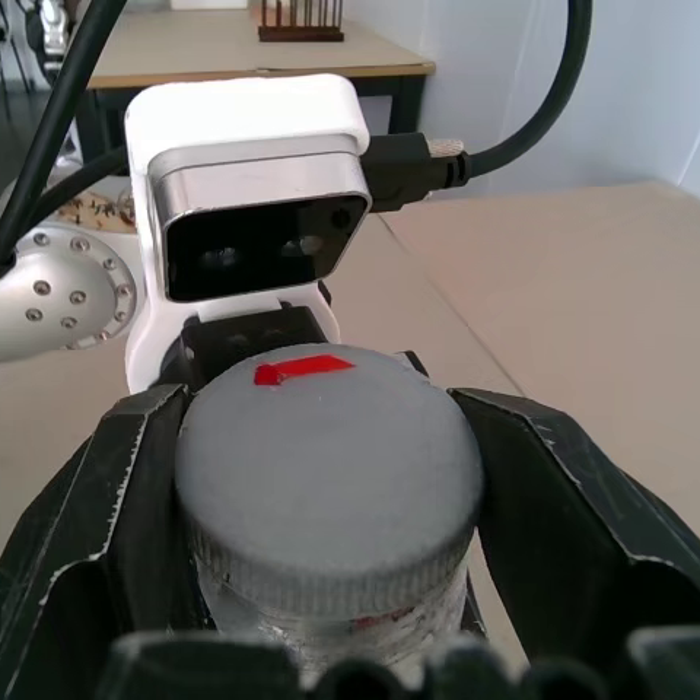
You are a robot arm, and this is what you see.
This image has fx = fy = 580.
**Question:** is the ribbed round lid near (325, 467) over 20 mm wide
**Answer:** Yes

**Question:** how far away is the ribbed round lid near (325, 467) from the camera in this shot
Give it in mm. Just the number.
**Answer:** 83

